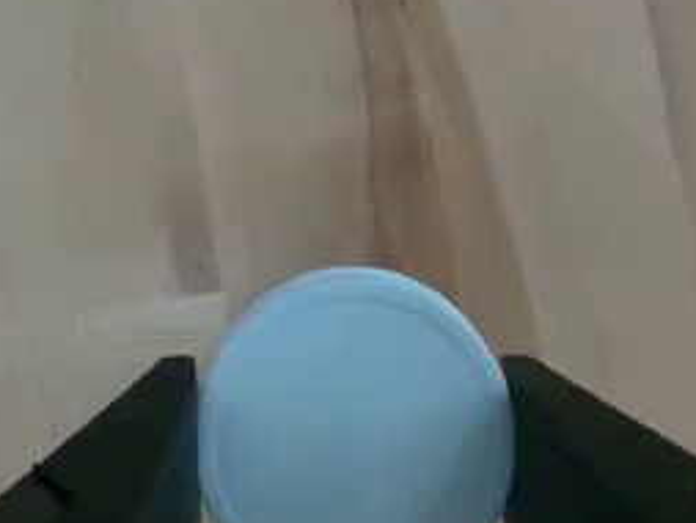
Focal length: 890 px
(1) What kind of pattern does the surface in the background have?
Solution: It has a wood grain pattern, with a darker brown streak running through the pale wood.
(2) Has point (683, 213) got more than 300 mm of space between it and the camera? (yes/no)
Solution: No
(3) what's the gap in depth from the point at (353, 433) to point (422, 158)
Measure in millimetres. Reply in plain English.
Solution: Point (422, 158) is 76 mm farther back.
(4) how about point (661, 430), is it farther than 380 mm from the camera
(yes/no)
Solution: No
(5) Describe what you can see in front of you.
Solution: I see a round, light blue object held between the two dark fingers of my gripper. Behind it is a pale wooden surface with some darker streaks.
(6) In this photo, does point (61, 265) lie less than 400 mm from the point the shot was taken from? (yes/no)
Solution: Yes
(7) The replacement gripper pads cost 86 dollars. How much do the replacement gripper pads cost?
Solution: The replacement gripper pads cost 86 dollars.
